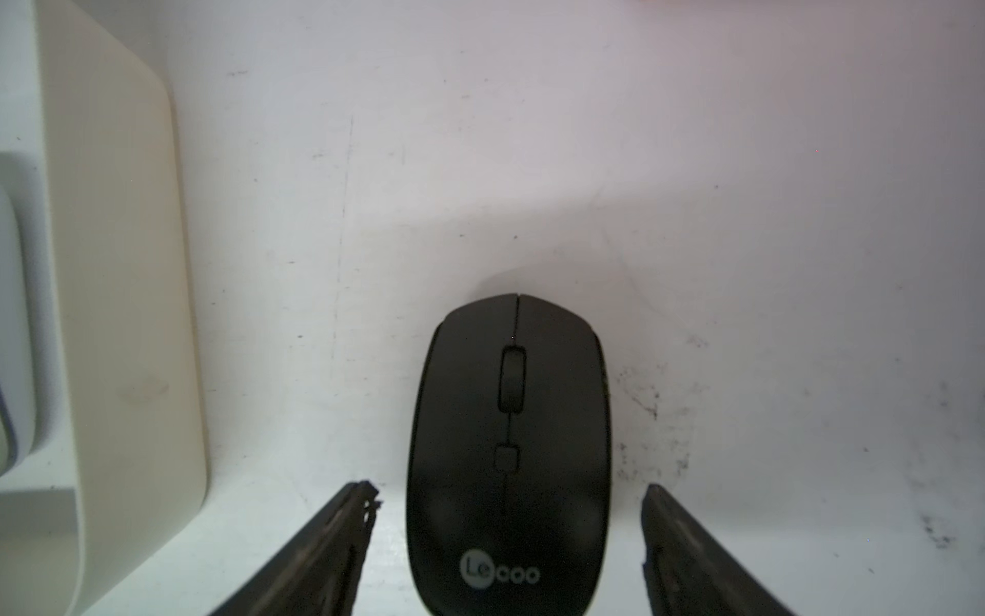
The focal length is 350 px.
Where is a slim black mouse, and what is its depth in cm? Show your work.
Location: (511, 443)
Opposite edges: (410, 455), (610, 455)
Apparent size = 610 - 410 = 200 px
Physical size ≈ 5.4 cm
Distance = focal length * physical size / apparent size = 350 * 5.4 / 200 = 9.5 cm
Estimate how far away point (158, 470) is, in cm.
10.9
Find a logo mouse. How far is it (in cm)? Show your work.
Location: (480, 572)
Opposite edges: (460, 563), (523, 583)
Apparent size = sqrt((523 - 460)^2 + (583 - 563)^2) = 66 px
Physical size ≈ 1.7 cm
Distance = focal length * physical size / apparent size = 350 * 1.7 / 66 = 9.0 cm
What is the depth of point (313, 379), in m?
0.13
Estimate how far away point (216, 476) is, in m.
0.13
